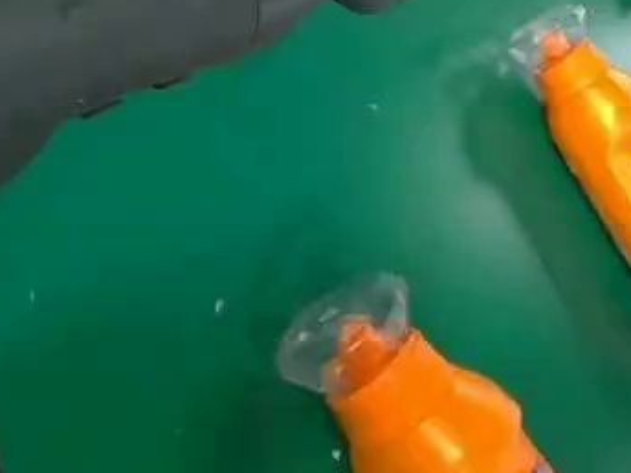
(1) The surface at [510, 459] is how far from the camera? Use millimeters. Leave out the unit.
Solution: 329
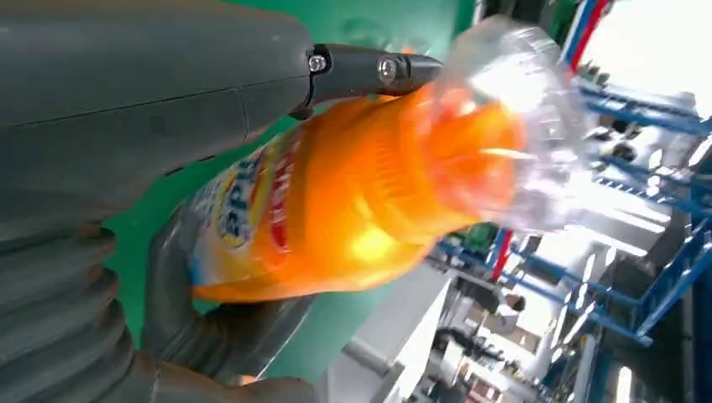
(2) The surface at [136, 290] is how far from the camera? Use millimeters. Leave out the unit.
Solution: 303
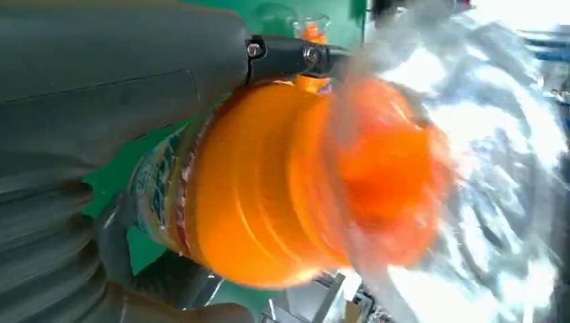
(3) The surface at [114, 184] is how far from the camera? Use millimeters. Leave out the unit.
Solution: 292
